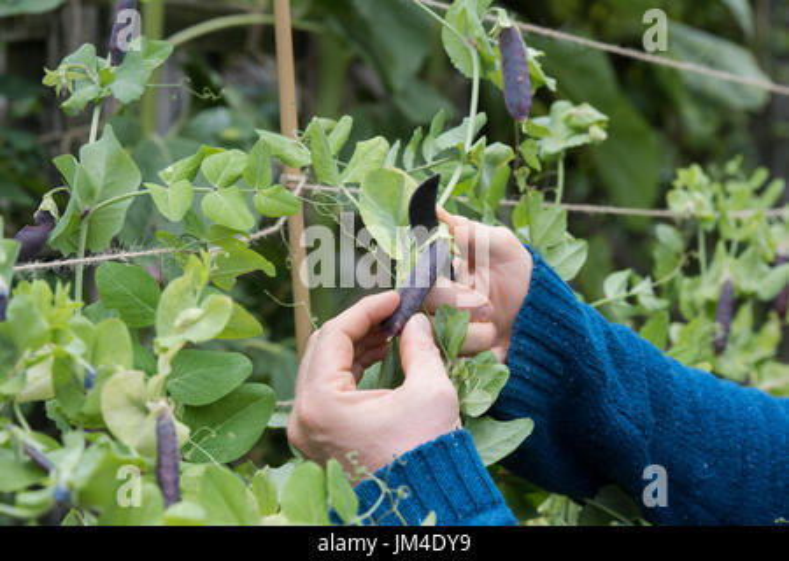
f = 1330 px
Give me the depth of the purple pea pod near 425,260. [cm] It's about 71.9 centimeters away.
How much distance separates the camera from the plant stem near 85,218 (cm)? 72.6 centimeters or so.
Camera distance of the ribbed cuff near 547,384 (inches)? That's 33.2 inches.
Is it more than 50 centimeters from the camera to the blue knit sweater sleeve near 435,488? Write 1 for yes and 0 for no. 1
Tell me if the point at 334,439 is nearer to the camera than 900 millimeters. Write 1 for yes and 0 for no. 1
